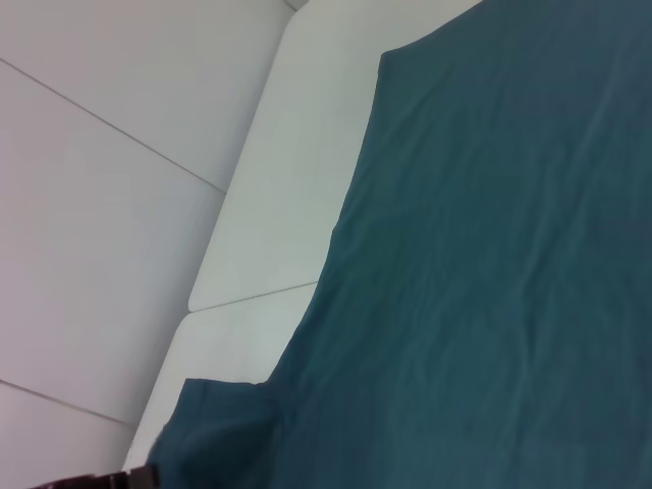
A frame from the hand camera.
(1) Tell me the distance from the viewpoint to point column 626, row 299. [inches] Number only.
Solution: 14.3
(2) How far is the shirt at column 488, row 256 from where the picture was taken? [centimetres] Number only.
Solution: 46.4
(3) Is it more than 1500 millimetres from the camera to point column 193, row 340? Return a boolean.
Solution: false
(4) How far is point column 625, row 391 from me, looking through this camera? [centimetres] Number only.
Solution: 34.1
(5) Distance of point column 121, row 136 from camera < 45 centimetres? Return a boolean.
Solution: false
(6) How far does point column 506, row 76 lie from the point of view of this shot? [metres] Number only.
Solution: 0.544
